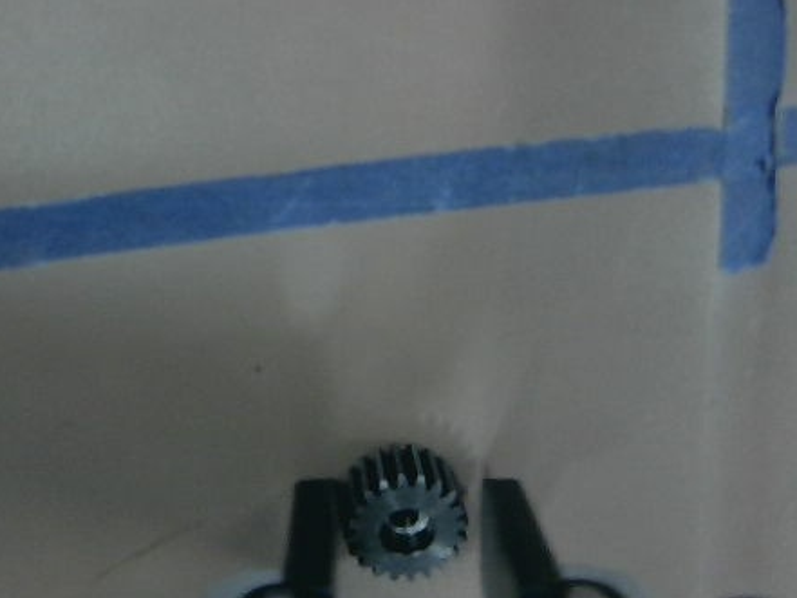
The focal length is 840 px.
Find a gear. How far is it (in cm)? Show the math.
Location: (407, 512)
Endpoints: (405, 447), (405, 575)
Size in pixels = 575 − 447 = 128 px
True size ≈ 2.2 cm
Distance = focal length × true size / size in pixels = 840 × 2.2 / 128 = 14.4 cm
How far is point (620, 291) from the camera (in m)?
0.146
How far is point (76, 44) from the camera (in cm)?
12.8
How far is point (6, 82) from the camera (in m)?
0.129
